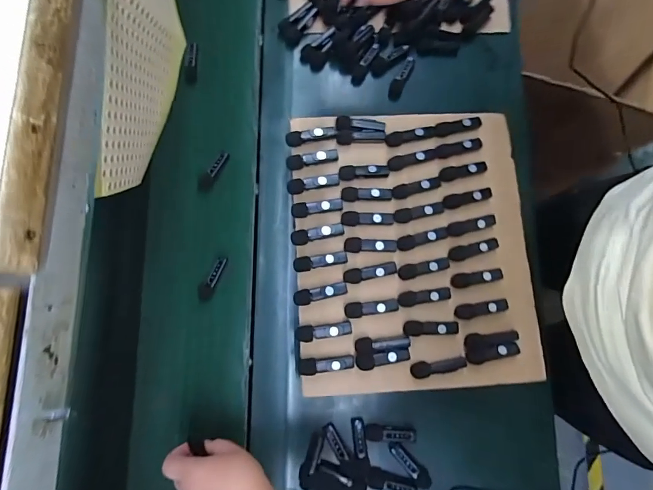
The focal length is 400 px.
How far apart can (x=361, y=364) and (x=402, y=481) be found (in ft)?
0.593

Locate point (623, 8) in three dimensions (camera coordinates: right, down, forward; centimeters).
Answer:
(55.9, -44.6, 74.6)

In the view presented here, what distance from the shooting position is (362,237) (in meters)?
0.495

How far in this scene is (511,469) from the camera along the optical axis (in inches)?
21.67

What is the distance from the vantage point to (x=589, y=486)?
1.251 meters

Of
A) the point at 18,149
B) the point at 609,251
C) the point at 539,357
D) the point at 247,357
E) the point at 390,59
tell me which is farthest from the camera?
the point at 390,59

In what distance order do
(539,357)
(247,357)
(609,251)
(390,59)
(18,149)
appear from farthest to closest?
1. (390,59)
2. (247,357)
3. (539,357)
4. (609,251)
5. (18,149)

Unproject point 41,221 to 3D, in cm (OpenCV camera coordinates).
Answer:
(-9.0, -0.7, 12.2)

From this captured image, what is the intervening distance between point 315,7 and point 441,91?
0.771ft

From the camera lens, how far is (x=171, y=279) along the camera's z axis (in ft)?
1.817

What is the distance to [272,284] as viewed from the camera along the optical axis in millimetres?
583

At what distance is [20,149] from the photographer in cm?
11.6

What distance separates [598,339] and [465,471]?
25.3 centimetres

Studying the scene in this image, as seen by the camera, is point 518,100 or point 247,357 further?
point 518,100

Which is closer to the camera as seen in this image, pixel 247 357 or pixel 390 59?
pixel 247 357

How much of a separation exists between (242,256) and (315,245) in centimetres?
14.6

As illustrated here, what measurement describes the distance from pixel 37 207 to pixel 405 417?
1.857 feet

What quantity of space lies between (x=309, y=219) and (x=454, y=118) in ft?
0.782

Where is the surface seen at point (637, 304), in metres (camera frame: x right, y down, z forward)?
(0.263, 0.050, 0.343)

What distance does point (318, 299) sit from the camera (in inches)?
18.86

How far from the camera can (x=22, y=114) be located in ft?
0.383

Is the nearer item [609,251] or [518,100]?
[609,251]

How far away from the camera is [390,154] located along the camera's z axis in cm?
51.4
